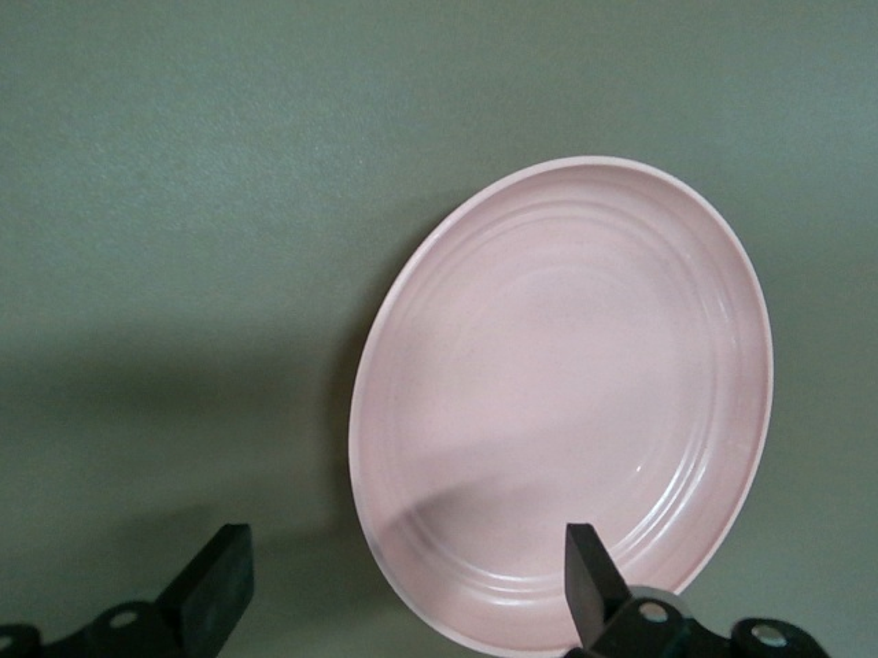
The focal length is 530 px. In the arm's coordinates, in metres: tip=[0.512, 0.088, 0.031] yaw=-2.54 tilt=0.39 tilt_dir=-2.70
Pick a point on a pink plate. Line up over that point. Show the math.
Pink plate: pixel (565, 366)
Where the gripper would land: (388, 504)
Gap right in the image ≈ 0.083 m
Gap up in the image ≈ 0.039 m
Image right, in the arm's axes = (cos(yaw), sin(yaw)) = (cos(-2.54), sin(-2.54)) = (-0.824, -0.566)
Image up, in the arm's axes = (-sin(yaw), cos(yaw)) = (0.566, -0.824)
Move = gap right · image right + gap up · image up = 0.083 · (-0.824, -0.566) + 0.039 · (0.566, -0.824) = (-0.046, -0.079) m
New position = tip + move = (0.512, 0.088) + (-0.046, -0.079) = (0.466, 0.009) m
Distance to move = √((-0.046)² + (-0.079)²) = 0.091 m
Lined up to begin with (within 0.02 m)? 0.091 ≥ 0.02, so no
